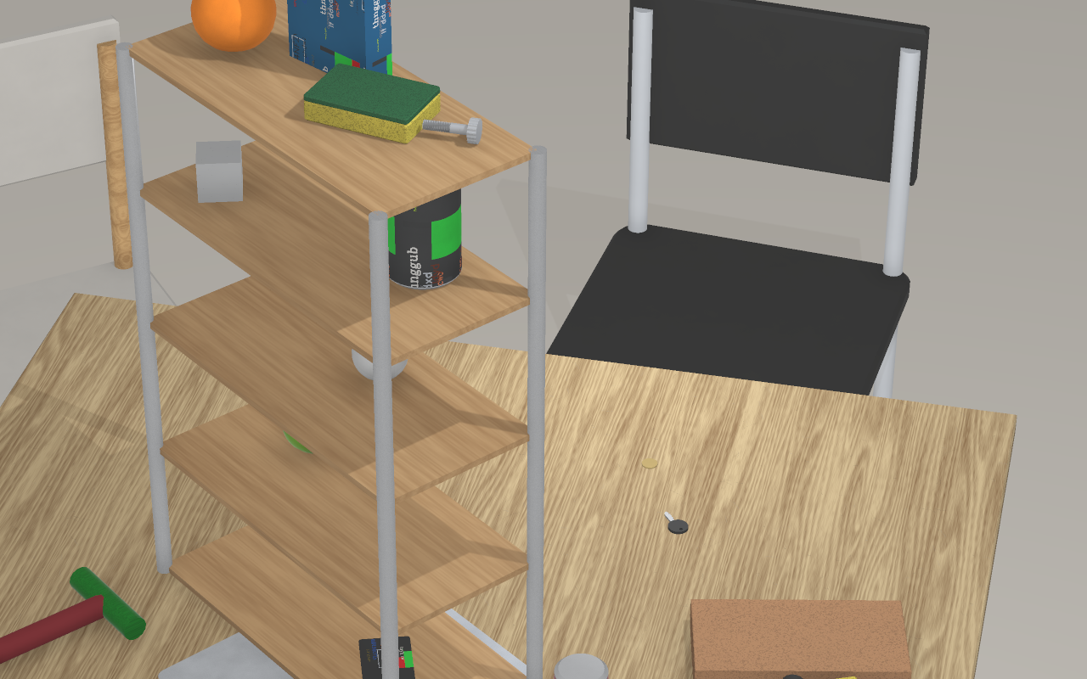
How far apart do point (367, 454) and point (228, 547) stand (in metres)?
0.45

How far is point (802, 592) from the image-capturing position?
3.31 metres

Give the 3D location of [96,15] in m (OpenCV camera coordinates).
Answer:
(-0.875, -0.634, 6.035)

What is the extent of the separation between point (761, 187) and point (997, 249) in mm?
445

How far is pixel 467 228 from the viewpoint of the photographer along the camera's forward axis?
211.81 inches

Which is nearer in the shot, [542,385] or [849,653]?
[542,385]

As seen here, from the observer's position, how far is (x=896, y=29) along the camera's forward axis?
4204mm

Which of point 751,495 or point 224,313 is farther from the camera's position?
point 751,495

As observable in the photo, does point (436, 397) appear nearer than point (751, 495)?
Yes

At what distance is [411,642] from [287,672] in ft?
0.44

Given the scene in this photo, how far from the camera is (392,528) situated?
9.545 ft

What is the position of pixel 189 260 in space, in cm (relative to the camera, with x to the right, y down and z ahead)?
(-60.6, -13.5, 528.6)

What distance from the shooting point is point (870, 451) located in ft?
11.58

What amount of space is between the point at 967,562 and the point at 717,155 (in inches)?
91.19

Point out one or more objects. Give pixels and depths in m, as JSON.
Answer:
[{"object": "hammer", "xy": [76, 617], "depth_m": 3.235}, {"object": "bolt", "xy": [458, 128], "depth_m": 2.825}]

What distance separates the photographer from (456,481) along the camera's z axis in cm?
347.5

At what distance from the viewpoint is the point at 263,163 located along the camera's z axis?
311.2cm

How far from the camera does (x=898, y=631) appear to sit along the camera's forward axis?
10.510 feet
